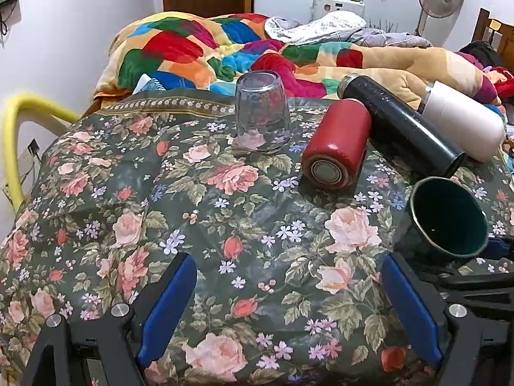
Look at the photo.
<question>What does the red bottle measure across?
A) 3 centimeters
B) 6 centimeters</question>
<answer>B)</answer>
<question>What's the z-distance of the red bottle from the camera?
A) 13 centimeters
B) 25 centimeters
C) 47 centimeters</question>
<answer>B)</answer>
